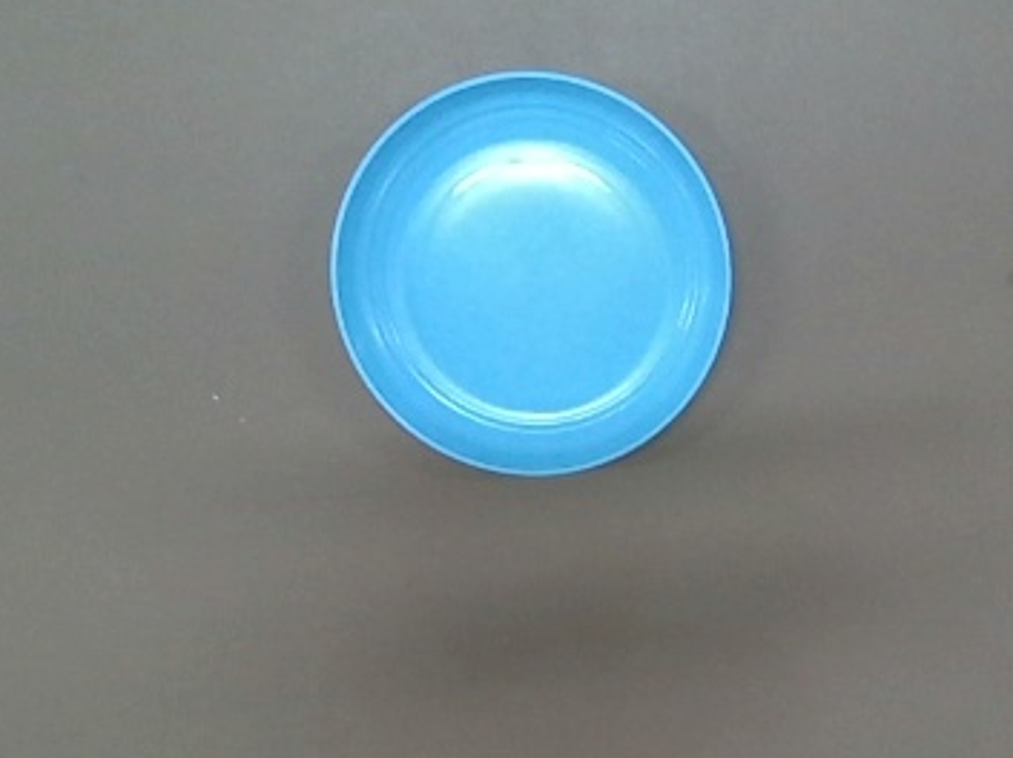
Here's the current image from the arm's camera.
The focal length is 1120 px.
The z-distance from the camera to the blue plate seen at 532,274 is 57 cm.
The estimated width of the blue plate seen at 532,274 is 20 cm.
